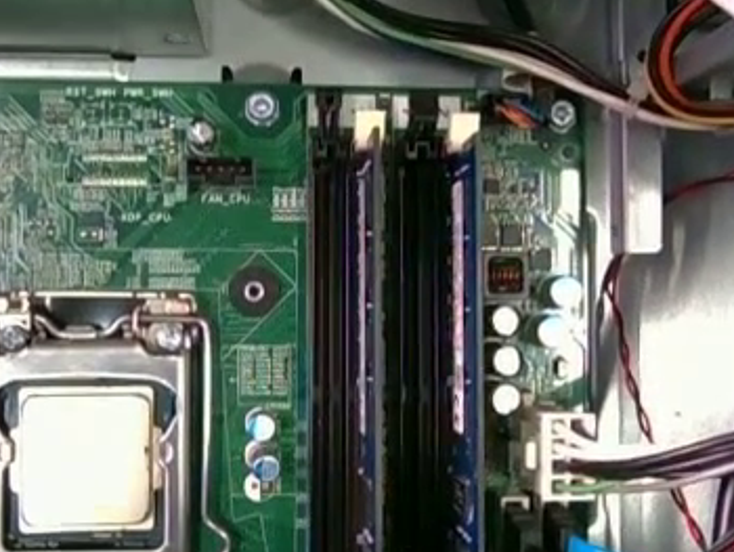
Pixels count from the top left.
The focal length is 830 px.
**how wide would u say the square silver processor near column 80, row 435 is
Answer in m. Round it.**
0.03 m.

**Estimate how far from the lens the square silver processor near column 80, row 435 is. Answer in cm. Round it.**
19 cm.

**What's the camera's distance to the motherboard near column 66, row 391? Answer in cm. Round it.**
19 cm.

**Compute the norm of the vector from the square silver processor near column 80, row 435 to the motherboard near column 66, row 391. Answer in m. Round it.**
0.01 m.

